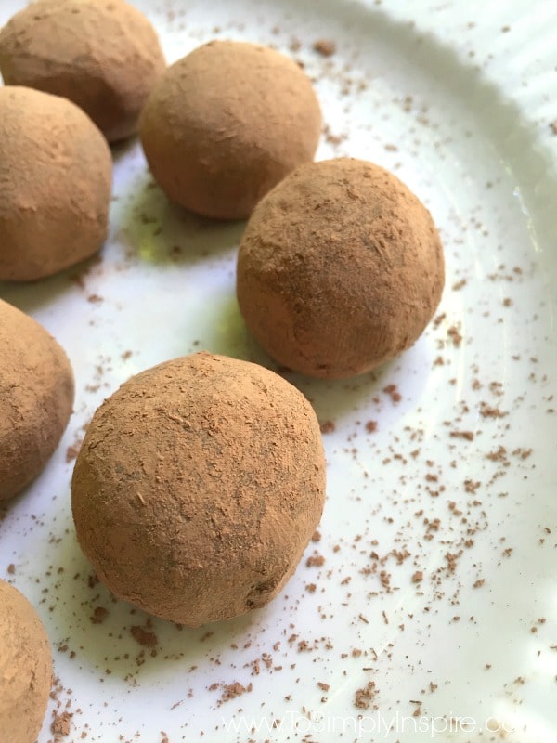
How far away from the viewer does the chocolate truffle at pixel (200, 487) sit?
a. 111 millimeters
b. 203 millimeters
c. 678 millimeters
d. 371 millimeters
a
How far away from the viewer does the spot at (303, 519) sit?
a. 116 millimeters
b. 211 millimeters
a
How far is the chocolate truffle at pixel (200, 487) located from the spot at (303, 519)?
13 millimeters.
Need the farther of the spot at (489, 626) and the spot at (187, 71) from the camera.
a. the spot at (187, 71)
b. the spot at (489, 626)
a
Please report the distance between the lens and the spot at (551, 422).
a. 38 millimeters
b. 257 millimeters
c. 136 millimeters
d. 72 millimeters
c
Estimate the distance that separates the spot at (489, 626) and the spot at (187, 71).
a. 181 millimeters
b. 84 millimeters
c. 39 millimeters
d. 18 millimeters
b
